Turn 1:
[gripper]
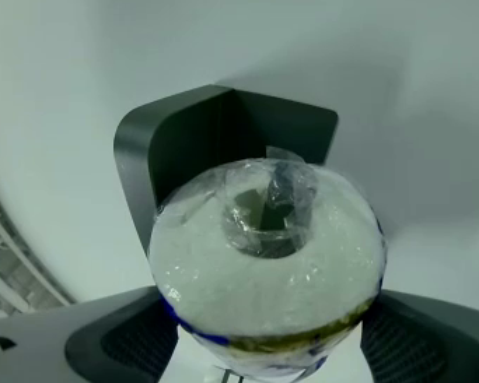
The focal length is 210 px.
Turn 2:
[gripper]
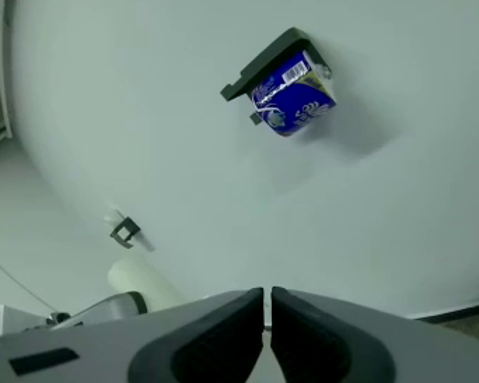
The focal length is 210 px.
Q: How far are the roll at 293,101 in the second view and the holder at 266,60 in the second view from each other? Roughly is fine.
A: Around 85 mm, point to point.
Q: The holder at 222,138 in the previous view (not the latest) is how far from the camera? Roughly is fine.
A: I'd say 140 mm.
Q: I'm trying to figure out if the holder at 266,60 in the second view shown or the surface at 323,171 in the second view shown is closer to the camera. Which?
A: The holder at 266,60 in the second view shown, I think.
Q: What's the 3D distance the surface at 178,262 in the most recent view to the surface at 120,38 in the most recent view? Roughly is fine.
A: ~1026 mm
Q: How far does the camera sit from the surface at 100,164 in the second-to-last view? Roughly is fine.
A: 246 mm.
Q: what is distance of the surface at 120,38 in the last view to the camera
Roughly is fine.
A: Estimated at 487 mm.
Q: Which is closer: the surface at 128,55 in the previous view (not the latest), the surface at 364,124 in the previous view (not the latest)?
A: The surface at 364,124 in the previous view (not the latest) is closer.
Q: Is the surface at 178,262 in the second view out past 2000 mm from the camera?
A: no
